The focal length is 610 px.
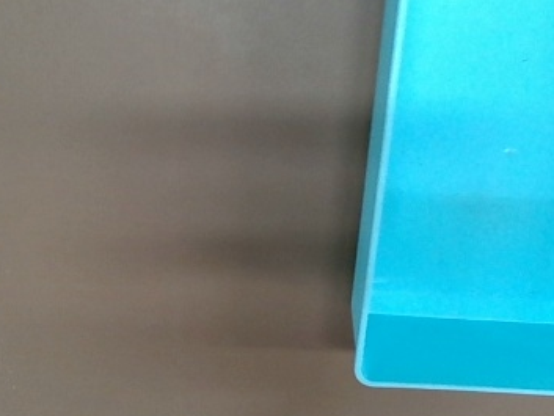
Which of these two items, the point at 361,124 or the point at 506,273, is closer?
the point at 361,124

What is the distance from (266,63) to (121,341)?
0.278 m

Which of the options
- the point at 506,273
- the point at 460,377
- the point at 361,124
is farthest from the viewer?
the point at 506,273

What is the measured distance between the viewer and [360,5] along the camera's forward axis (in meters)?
0.468

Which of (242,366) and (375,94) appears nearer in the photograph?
(375,94)

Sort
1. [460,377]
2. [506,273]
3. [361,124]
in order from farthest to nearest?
[506,273], [361,124], [460,377]

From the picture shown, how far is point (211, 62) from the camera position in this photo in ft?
1.565

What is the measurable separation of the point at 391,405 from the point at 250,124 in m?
0.293

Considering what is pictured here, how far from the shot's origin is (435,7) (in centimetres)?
47.0

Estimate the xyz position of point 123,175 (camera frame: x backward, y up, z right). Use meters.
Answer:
(-0.501, 0.027, -0.128)

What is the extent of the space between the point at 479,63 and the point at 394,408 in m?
0.315

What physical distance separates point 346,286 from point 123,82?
0.830 feet

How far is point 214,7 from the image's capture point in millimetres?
466

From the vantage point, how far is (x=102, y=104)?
484 millimetres

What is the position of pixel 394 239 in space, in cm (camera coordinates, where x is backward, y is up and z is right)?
(-52.2, -2.7, 9.9)

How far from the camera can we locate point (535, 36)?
478 mm

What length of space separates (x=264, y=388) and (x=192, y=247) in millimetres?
154

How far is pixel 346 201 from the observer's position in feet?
1.676

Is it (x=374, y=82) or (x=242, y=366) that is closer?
(x=374, y=82)

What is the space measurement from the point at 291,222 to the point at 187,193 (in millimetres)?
90

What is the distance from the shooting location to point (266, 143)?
49.6 centimetres

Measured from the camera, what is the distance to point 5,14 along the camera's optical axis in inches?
18.25

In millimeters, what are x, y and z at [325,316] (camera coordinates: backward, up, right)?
(-541, -97, 43)
